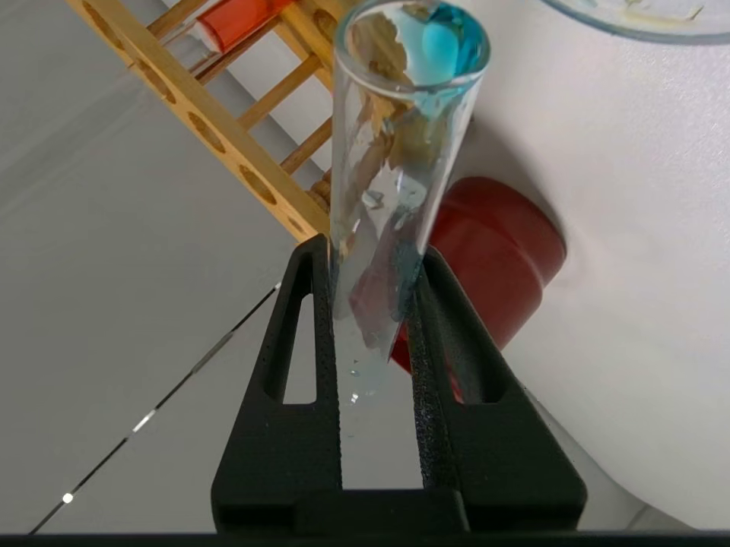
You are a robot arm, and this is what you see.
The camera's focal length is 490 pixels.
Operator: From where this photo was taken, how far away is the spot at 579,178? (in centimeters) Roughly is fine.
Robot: 20cm
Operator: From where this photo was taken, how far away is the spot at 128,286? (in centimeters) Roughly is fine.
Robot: 39cm
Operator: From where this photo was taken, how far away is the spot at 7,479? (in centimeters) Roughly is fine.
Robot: 36cm
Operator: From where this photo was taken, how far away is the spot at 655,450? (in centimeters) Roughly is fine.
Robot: 37cm
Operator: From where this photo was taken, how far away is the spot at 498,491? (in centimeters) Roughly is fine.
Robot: 7cm
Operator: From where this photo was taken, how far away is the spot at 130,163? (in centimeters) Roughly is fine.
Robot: 39cm
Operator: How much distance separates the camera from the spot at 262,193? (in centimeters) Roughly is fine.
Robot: 22cm
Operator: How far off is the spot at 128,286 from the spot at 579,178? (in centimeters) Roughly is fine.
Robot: 34cm
